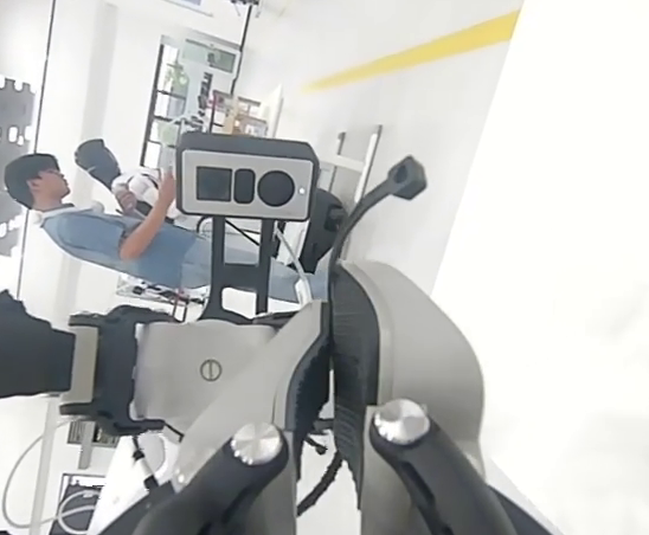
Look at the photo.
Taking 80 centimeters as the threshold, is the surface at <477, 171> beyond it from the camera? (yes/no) No.
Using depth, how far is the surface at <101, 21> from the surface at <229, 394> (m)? approx 7.84 meters
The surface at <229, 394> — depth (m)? 0.10 meters.
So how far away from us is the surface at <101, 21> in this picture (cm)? I'd estimate 676 centimeters.
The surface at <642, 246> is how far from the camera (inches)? About 14 inches from the camera.
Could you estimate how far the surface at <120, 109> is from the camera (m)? Close to 6.91 meters.
